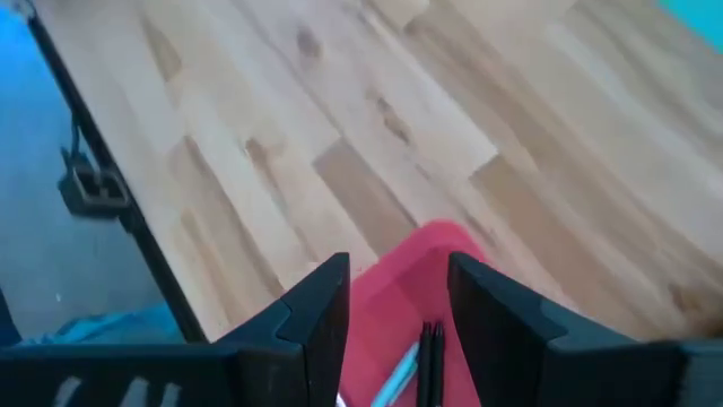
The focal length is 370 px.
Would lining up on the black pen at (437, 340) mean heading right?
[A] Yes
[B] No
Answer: A
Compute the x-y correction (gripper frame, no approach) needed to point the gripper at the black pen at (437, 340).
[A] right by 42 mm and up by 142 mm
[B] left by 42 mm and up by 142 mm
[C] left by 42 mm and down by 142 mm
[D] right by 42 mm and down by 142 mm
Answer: D
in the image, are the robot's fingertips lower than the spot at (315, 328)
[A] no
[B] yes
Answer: A
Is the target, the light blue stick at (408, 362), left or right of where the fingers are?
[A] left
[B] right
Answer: B
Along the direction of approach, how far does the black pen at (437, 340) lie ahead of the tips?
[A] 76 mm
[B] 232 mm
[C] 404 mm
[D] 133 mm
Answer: D
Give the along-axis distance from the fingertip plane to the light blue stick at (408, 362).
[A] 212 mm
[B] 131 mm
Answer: B
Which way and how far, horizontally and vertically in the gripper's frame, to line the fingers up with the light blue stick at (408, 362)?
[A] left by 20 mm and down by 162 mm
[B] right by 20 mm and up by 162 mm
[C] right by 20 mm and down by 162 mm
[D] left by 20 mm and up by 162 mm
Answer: C
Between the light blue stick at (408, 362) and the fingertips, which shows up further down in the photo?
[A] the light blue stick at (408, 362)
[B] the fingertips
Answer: A
